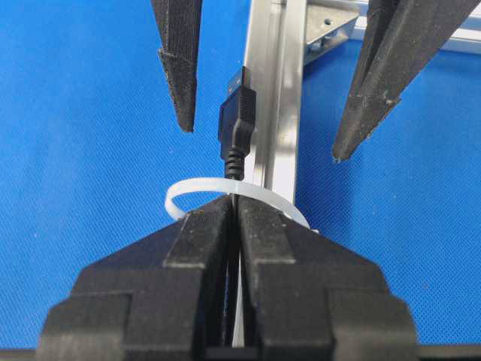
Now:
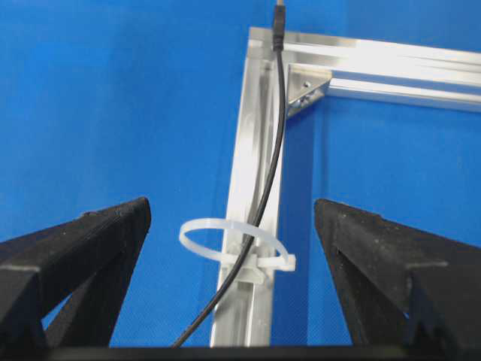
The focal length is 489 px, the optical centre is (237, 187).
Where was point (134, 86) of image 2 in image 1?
[117, 28]
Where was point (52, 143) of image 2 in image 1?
[16, 95]
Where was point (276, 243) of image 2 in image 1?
[296, 212]
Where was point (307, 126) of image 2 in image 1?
[328, 76]
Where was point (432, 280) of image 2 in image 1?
on the gripper
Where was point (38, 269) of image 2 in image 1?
on the gripper
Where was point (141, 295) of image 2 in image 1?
hidden
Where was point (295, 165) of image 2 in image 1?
[314, 122]
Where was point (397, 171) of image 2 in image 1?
[438, 129]
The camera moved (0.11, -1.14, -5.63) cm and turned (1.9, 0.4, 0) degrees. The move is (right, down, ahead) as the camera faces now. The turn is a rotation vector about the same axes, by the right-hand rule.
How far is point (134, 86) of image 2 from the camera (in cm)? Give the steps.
Match in image 1: (117, 28)
Lens distortion: small
Without the rotation = (117, 28) rotated by (-1.9, -0.4, 0) degrees = (115, 45)
Shift in y = 45 - 86 = -41 px
Pixels from centre = 45 - 187 = -142 px
Depth = (focal length × move down - pixels from centre × move ahead) / shift = (489 × (-1.14) - (-142) × (-5.63)) / (-41) = (-557.46 - 799.46) / (-41) = -1356.92 / (-41) = 33.1 cm
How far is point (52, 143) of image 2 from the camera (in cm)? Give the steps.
Match in image 1: (16, 95)
Lens distortion: small
Without the rotation = (16, 95) rotated by (-1.9, -0.4, 0) degrees = (13, 111)
Shift in x = 13 - 52 = -39 px
Pixels from centre = 13 - 237 = -224 px
Depth = (focal length × move right - pixels from centre × move ahead) / shift = (489 × 0.11 - (-224) × (-5.63)) / (-39) = (53.79 - 1261.12) / (-39) = -1207.33 / (-39) = 31.0 cm
